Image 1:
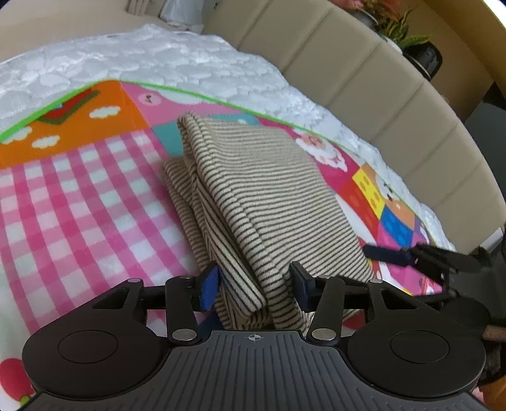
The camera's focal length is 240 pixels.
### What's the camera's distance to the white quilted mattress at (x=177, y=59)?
40.0 cm.

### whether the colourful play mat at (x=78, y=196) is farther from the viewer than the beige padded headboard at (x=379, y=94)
No.

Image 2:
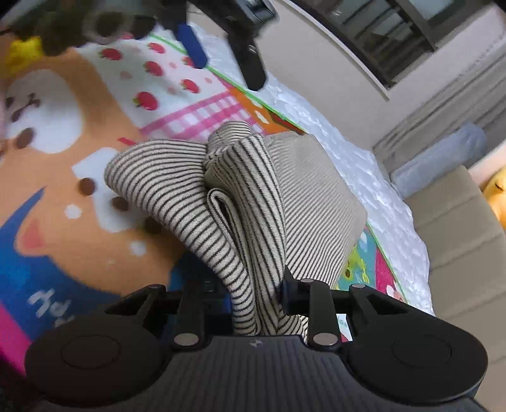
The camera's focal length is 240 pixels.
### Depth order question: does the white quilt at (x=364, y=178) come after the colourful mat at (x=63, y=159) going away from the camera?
Yes.

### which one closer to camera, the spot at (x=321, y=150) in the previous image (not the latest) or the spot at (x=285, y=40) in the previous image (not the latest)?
The spot at (x=321, y=150) in the previous image (not the latest).

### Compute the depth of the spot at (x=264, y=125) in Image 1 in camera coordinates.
37.3 cm.

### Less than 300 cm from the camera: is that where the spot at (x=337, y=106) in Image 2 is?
Yes.

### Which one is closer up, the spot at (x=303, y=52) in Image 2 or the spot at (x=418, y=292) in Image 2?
The spot at (x=418, y=292) in Image 2.

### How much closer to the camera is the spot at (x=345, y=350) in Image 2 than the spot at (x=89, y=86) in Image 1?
16.8 cm.

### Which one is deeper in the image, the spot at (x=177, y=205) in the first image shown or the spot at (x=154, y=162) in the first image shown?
The spot at (x=154, y=162) in the first image shown.

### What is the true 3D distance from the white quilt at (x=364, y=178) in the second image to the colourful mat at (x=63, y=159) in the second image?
61.8 cm.

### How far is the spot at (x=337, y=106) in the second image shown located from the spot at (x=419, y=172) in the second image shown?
70.8 cm.

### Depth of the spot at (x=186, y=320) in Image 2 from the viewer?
6.4 cm.

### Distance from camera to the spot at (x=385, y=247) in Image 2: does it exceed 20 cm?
Yes.

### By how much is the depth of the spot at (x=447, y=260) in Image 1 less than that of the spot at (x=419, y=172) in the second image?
113.6 cm.

